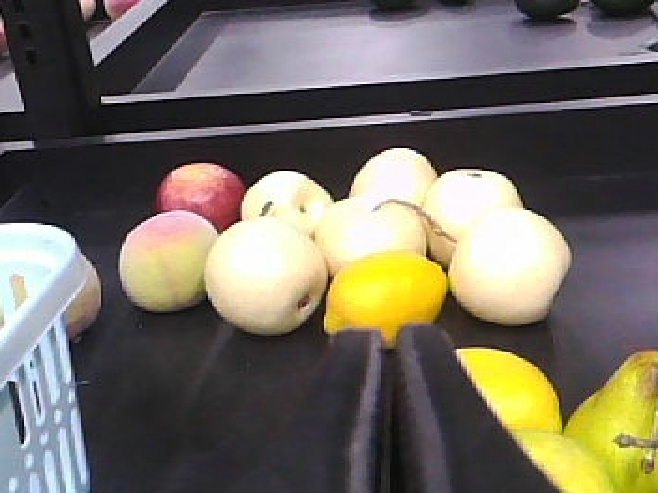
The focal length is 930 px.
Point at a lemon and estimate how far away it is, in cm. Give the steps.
Position in the image: (392, 287)
Opposite edges: (331, 285), (442, 305)
Apparent size = √((442 - 331)² + (305 - 285)²) = 113 px
Real size ≈ 7.7 cm
Depth = focal length × real size / apparent size = 930 × 7.7 / 113 = 63.4 cm
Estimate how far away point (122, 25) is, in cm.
131.2
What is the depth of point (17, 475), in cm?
43.2
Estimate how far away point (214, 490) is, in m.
0.53
